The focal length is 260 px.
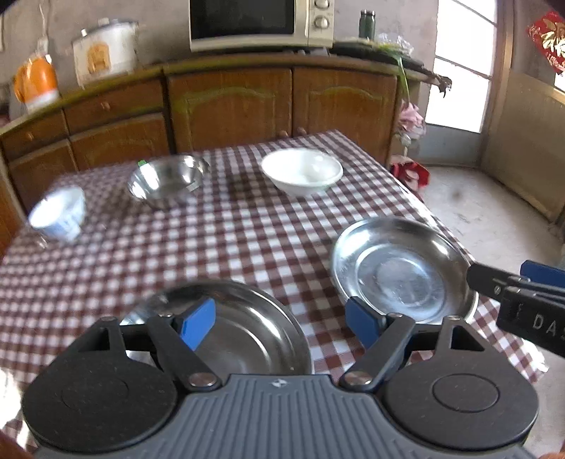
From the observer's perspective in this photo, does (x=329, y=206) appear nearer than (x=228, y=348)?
No

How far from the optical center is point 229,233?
0.399 meters

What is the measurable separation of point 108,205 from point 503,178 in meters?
2.505

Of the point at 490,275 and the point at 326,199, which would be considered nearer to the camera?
the point at 490,275

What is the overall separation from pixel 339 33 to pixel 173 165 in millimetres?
1092

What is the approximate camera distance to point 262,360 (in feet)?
0.810

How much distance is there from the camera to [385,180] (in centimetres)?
51.8

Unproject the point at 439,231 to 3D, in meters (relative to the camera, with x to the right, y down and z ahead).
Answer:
(0.271, -0.014, 0.392)

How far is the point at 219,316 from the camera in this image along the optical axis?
0.938ft

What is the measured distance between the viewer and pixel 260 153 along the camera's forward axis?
622 millimetres

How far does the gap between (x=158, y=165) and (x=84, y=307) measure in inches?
12.51

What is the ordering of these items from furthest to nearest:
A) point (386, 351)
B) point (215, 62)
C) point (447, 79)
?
1. point (447, 79)
2. point (215, 62)
3. point (386, 351)

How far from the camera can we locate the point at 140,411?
0.043 meters

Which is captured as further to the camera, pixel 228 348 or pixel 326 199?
pixel 326 199

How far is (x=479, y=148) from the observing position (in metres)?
1.699

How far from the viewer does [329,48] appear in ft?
2.763

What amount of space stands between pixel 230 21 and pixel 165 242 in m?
0.705

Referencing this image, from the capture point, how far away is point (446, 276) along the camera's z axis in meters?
0.321

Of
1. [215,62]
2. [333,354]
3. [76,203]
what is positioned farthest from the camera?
[215,62]

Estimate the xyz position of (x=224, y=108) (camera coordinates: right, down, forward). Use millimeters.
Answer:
(-172, -395, 709)

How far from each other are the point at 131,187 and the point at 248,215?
234 millimetres

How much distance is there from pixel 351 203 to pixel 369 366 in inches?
16.87

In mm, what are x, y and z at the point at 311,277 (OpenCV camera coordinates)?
(38, 48, 334)
